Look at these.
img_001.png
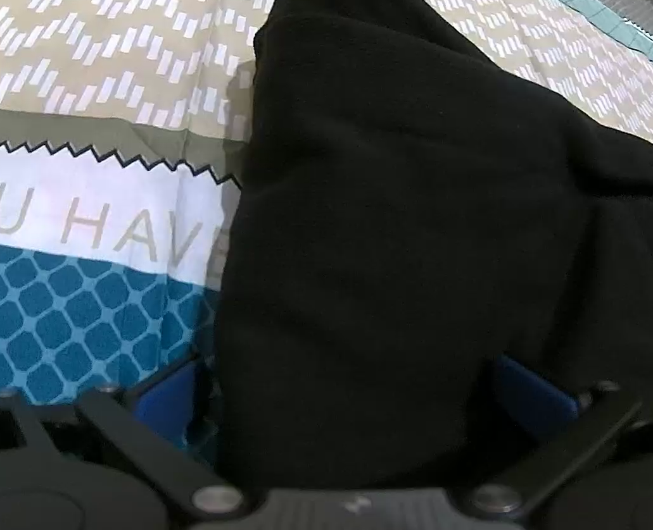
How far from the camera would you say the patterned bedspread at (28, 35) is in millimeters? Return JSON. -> {"answer_mm": 164}
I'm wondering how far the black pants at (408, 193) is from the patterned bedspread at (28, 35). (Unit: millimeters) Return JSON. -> {"answer_mm": 184}
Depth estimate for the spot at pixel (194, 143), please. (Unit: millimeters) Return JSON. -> {"answer_mm": 172}
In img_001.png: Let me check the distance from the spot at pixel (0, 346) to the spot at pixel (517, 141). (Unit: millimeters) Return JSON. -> {"answer_mm": 181}
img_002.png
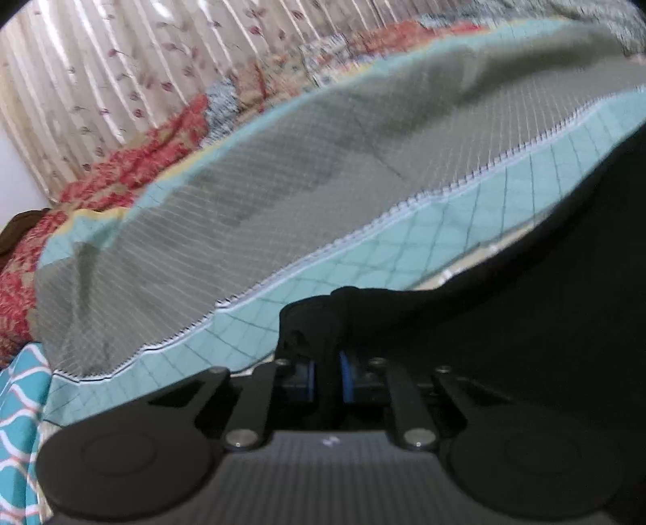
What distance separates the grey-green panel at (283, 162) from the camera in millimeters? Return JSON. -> {"answer_mm": 349}
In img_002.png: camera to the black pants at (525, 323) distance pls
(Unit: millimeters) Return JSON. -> {"answer_mm": 125}
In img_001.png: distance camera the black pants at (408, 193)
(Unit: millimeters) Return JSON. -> {"answer_mm": 134}
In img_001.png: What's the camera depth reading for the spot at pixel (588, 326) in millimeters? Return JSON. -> {"answer_mm": 139}
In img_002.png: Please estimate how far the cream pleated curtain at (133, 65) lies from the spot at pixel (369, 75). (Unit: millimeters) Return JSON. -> {"answer_mm": 940}
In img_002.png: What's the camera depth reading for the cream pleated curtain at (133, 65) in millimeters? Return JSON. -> {"answer_mm": 675}
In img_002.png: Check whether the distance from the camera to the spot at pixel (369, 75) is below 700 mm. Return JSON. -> {"answer": true}
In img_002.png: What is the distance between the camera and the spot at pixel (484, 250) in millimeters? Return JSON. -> {"answer_mm": 173}
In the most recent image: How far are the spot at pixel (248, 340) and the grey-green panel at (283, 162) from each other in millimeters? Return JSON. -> {"answer_mm": 229}
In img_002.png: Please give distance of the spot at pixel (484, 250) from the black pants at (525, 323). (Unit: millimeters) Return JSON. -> {"answer_mm": 63}
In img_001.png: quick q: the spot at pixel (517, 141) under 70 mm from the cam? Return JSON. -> {"answer": false}
